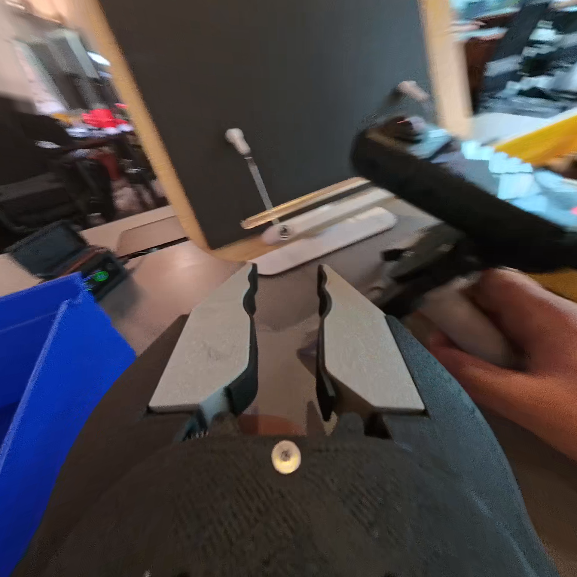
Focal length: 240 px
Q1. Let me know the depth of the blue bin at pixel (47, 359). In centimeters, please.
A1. Around 14.1 cm

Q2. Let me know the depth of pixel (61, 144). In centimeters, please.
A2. Around 155.5 cm

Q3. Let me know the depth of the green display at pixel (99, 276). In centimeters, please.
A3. Around 32.4 cm

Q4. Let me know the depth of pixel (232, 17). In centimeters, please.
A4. Around 19.2 cm

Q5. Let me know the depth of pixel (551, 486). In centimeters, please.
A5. Around 14.4 cm

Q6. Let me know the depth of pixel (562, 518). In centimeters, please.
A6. Around 13.5 cm

